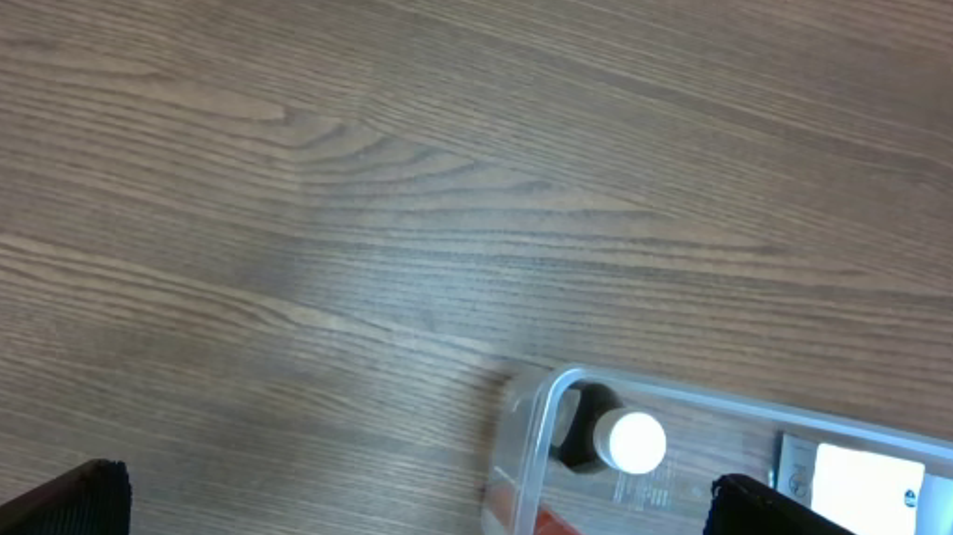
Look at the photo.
[INFO] the white cap seen at (627,435) ahead of fingertips along the approach axis: 0.161m
[INFO] the container seen at (640,513) target offset from the fingertips: right by 0.153m, down by 0.252m, forward by 0.230m
[INFO] the white cap seen at (627,435) side-to-side offset from the jaws: right by 0.103m
